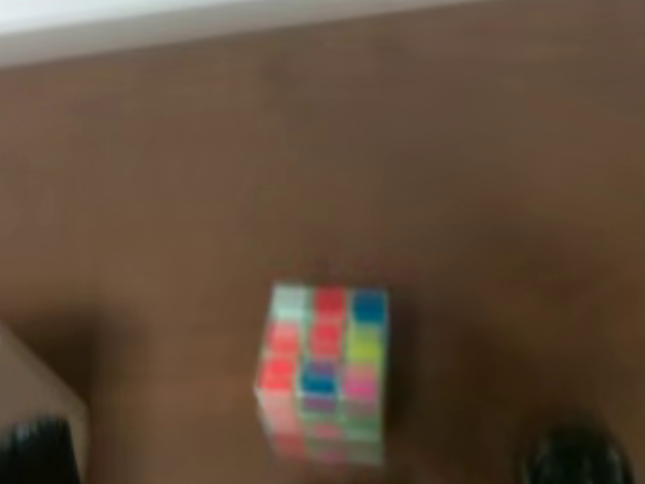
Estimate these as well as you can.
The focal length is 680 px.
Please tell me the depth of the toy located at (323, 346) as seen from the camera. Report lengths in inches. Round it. 12 in
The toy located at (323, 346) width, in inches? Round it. 2 in
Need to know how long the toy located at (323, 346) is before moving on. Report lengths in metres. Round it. 0.09 m
